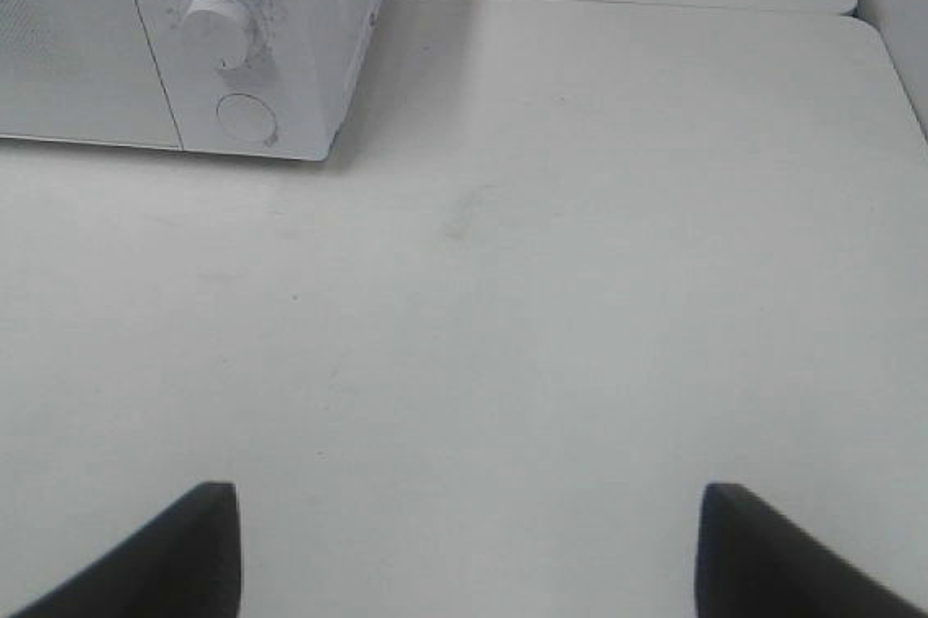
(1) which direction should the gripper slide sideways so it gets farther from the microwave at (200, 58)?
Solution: Right.
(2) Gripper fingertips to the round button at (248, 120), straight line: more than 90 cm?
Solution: No.
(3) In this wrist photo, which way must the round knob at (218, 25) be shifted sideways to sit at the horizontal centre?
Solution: Right.
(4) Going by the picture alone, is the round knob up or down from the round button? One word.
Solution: Up.
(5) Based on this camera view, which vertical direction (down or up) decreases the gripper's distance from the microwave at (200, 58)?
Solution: Up.
